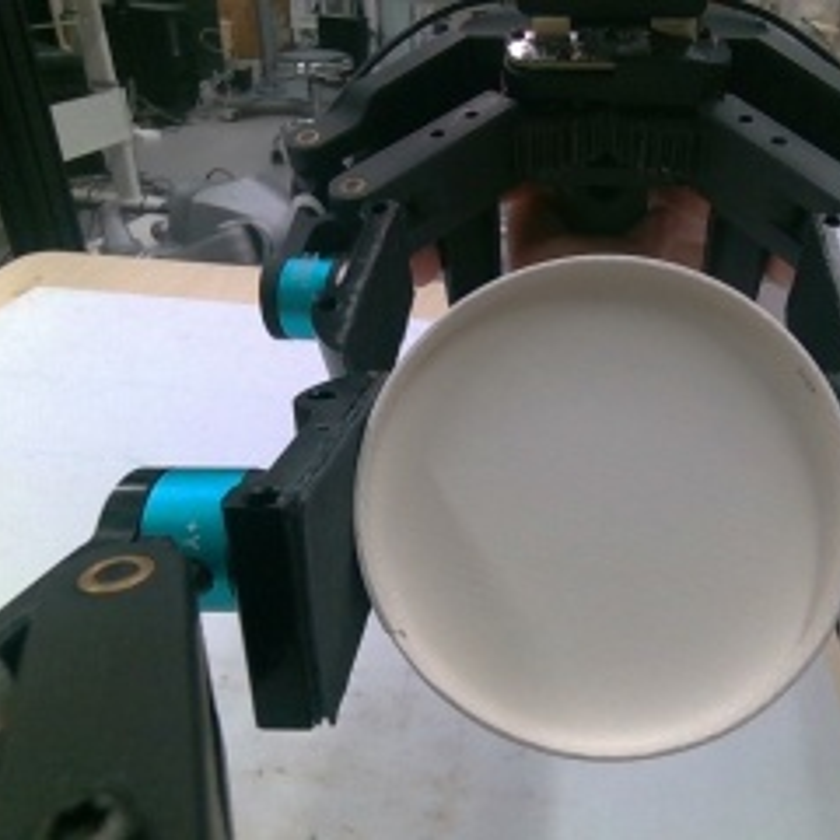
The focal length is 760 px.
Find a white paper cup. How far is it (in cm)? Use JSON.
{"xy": [610, 484], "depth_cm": 8.9}
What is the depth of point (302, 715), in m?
0.080
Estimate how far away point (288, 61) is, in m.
3.650
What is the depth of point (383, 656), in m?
0.293
